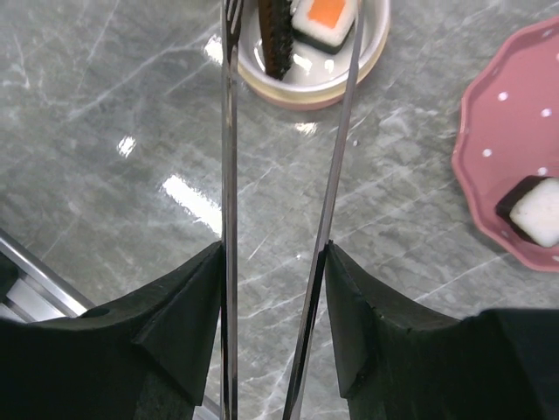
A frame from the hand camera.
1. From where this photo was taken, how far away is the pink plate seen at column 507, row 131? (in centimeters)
26.4 cm or so.
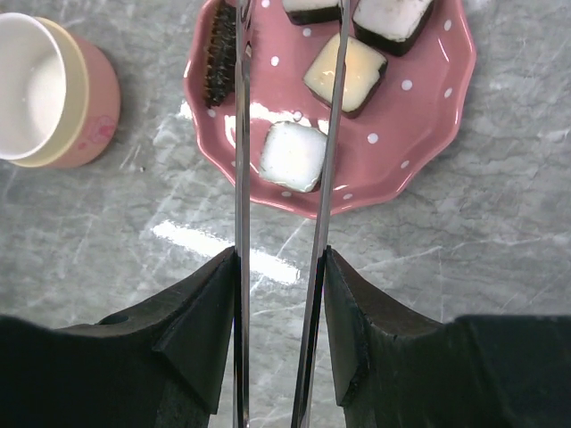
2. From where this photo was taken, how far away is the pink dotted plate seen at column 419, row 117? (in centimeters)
23.1 cm or so.
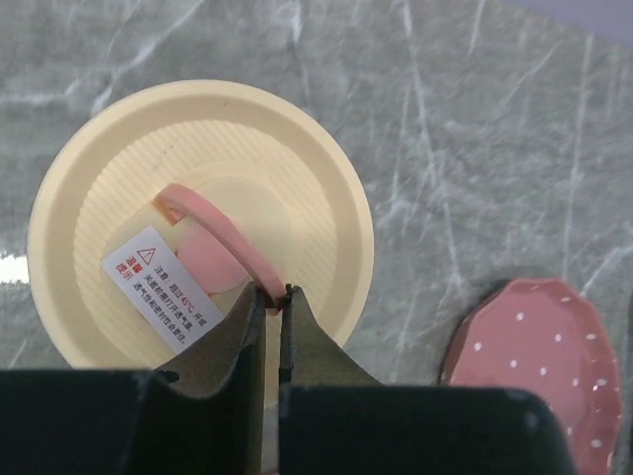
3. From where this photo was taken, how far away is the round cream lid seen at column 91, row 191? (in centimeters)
14.2 cm or so.
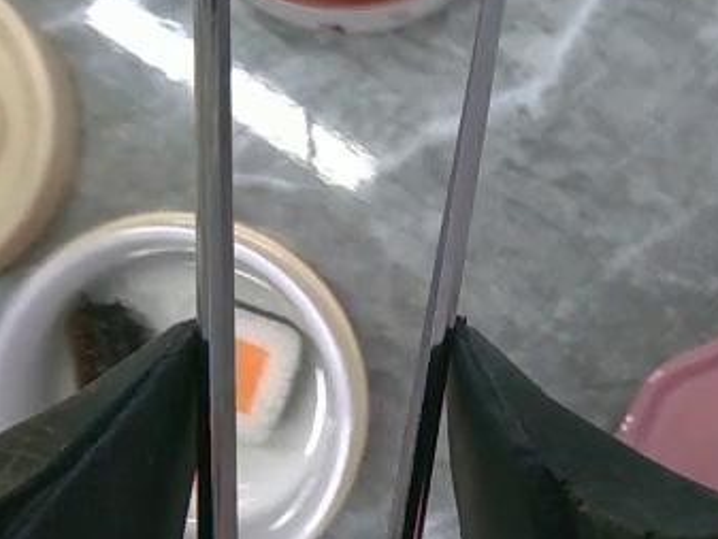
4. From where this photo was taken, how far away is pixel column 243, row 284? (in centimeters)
26.4 cm or so.
